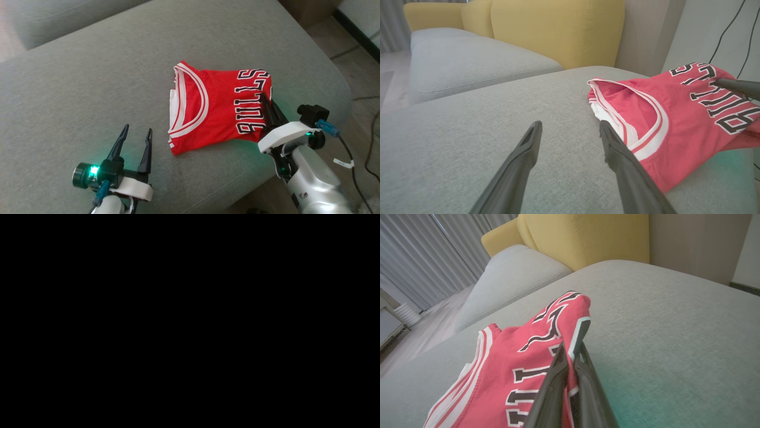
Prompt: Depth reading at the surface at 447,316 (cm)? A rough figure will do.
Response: around 205 cm

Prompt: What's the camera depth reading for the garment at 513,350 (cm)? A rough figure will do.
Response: around 14 cm

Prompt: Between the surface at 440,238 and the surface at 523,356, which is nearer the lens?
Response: the surface at 523,356

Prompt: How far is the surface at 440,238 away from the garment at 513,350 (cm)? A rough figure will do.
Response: around 393 cm

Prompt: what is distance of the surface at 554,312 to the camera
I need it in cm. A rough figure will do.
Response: around 12 cm

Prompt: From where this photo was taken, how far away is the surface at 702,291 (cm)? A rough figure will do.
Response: around 21 cm

